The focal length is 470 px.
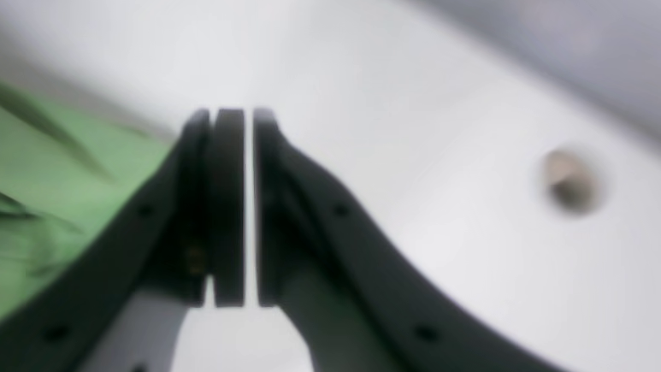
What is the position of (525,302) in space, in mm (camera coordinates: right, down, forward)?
(166, 101, 453)

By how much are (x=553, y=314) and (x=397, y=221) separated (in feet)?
0.52

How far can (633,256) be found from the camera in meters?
0.49

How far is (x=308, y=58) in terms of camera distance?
442 mm

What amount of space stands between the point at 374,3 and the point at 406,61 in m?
0.07

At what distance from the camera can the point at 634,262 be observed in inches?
19.46

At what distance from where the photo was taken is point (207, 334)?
0.36 m

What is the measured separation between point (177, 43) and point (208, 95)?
5.8cm

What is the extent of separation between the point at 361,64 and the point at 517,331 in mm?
274

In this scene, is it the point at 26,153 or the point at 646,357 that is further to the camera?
the point at 646,357

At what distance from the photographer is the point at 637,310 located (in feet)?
1.59

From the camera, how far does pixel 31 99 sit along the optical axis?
0.36m

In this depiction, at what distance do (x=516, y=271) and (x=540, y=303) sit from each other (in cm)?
3.3

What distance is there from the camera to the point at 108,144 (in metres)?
0.37

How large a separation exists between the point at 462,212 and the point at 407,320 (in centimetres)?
40.5

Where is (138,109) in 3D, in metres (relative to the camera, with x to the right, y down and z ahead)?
(-0.165, -0.066, 0.382)

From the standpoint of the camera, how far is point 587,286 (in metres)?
0.47

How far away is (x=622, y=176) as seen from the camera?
0.51 metres

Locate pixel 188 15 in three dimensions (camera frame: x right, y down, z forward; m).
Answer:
(-0.132, -0.159, 0.415)
